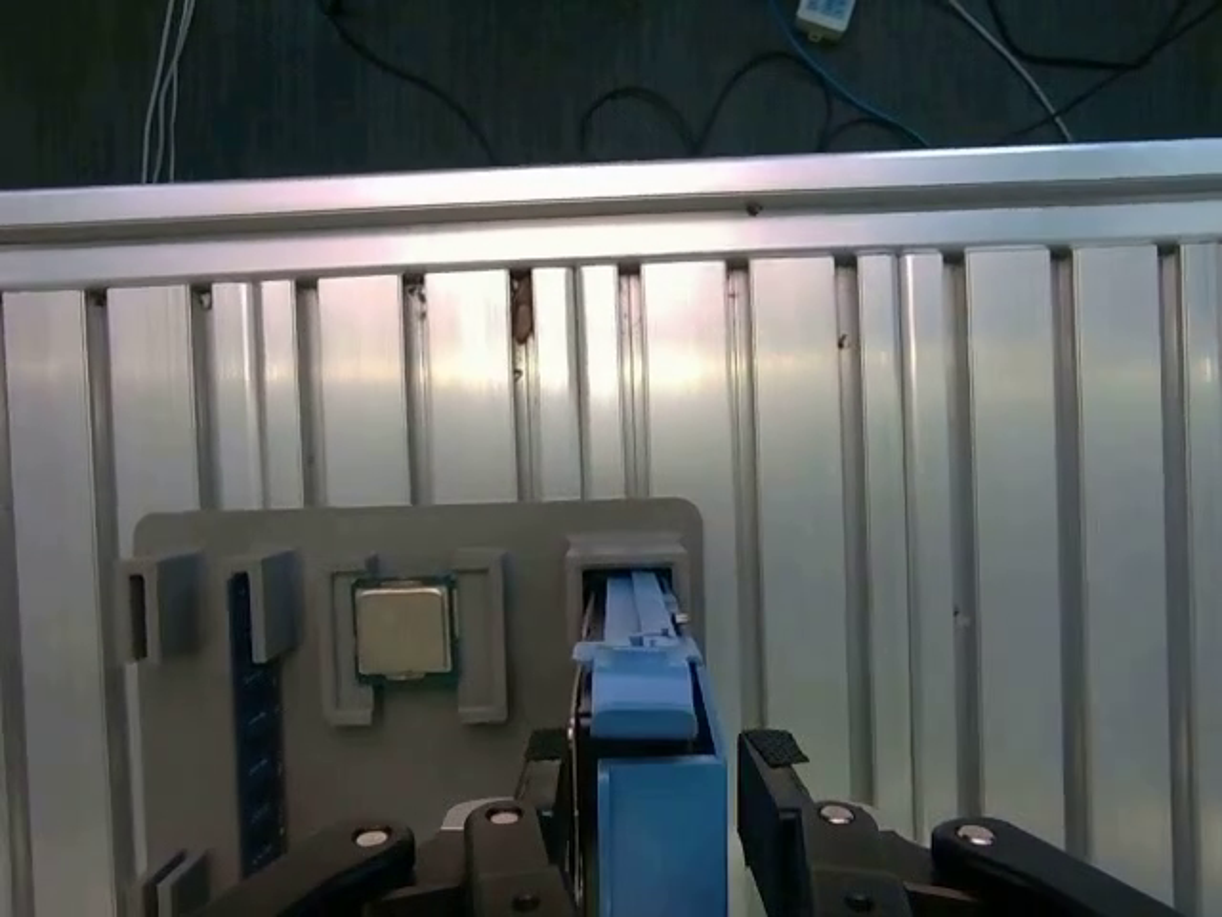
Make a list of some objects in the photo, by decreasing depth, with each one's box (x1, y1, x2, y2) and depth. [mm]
1. cpu chip: [355, 581, 453, 680], 259 mm
2. dark blue RAM module: [227, 573, 286, 877], 257 mm

